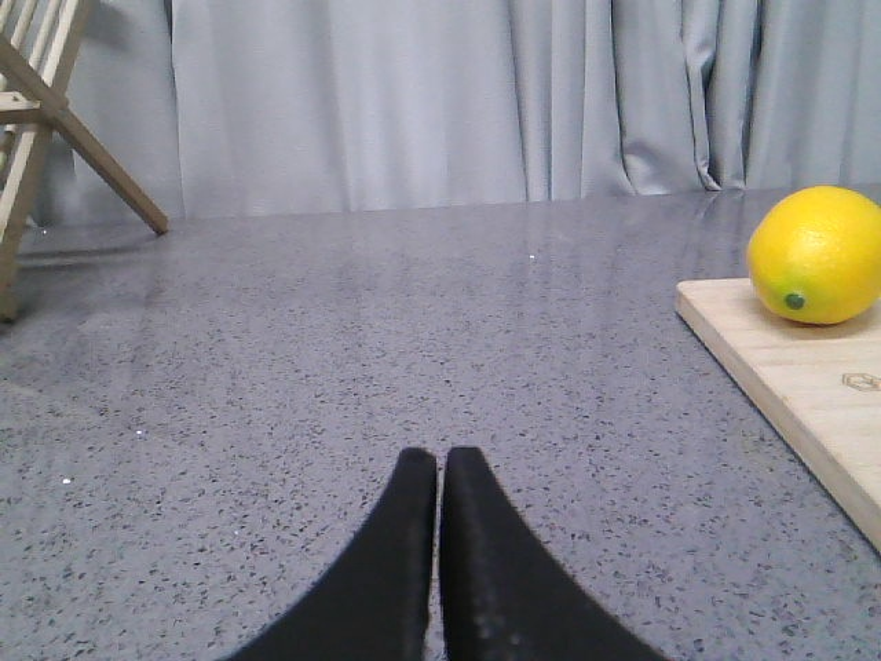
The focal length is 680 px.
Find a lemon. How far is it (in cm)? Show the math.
Pixel: (815, 247)
Edge pixels: (813, 187), (813, 322)
Size in the image = 322 - 187 = 135 px
True size ≈ 6.9 cm
Distance = focal length · true size / size in the image = 680 · 6.9 / 135 = 34.8 cm
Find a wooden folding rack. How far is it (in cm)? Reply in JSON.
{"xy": [41, 37], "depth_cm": 54.9}
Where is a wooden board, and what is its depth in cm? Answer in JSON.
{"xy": [812, 378], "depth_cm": 29.6}
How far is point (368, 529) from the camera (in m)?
0.09
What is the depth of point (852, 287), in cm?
31.7
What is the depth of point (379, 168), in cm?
72.7
